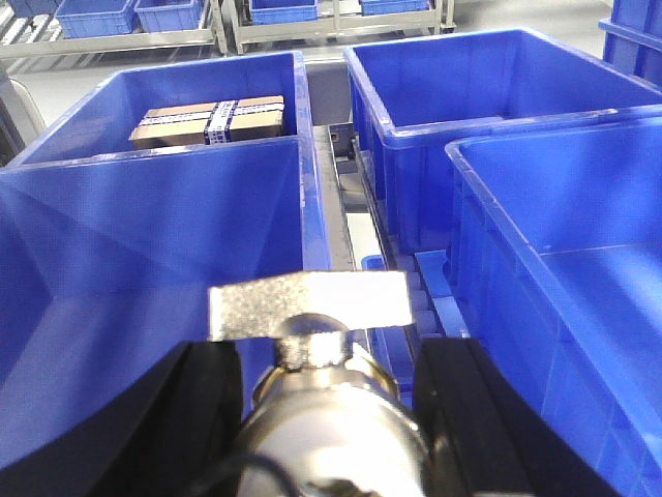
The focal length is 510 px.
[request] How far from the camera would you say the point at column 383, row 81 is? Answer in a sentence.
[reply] The camera sees the point at column 383, row 81 at a depth of 97.5 centimetres.
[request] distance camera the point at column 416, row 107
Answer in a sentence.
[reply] From the lens, the point at column 416, row 107 is about 102.6 centimetres away.
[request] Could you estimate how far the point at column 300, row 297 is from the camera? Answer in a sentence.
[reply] Seen from the camera, the point at column 300, row 297 lies at a depth of 10.6 centimetres.
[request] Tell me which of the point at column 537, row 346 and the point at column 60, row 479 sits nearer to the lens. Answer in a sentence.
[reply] From the camera's viewpoint, the closer of the point at column 537, row 346 and the point at column 60, row 479 is the point at column 60, row 479.
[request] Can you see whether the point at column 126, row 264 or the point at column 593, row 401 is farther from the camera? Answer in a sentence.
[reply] Of the point at column 126, row 264 and the point at column 593, row 401, the one farther from the camera is the point at column 126, row 264.
